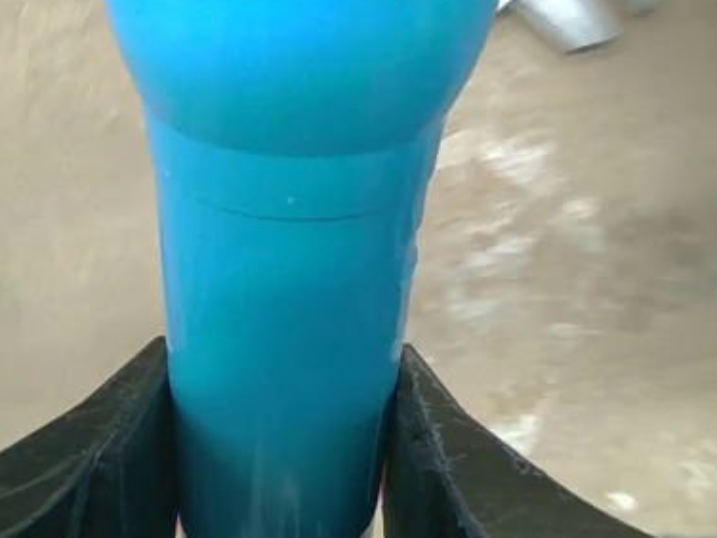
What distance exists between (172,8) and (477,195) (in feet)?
0.786

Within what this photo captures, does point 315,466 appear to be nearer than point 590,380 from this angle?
Yes

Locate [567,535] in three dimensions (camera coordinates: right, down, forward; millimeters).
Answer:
(17, 22, 70)

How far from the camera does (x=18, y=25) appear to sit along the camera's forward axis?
1.022ft

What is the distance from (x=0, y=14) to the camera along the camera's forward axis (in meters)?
0.312

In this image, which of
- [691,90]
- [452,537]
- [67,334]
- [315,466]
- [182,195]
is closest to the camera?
[452,537]

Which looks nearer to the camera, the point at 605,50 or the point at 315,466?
the point at 315,466

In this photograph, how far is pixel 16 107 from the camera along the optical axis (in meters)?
0.314

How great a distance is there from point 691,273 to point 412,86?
0.252 metres

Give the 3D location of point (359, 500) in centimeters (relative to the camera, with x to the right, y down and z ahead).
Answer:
(0.0, 3.4, 12.3)

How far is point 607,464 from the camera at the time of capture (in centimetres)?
31.2

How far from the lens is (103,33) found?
1.016 feet

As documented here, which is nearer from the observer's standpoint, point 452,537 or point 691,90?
point 452,537

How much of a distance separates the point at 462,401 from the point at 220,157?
0.793 ft

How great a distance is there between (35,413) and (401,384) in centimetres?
24.9

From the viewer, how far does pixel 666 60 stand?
0.980 ft

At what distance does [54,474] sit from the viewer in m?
0.084

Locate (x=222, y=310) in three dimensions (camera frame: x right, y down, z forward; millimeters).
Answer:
(-17, 5, 99)

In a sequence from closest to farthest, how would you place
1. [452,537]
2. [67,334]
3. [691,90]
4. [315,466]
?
[452,537], [315,466], [691,90], [67,334]

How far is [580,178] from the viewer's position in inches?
11.96

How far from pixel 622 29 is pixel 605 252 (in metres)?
0.082

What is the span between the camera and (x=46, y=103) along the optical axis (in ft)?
1.028

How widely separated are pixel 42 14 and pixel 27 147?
0.053 meters
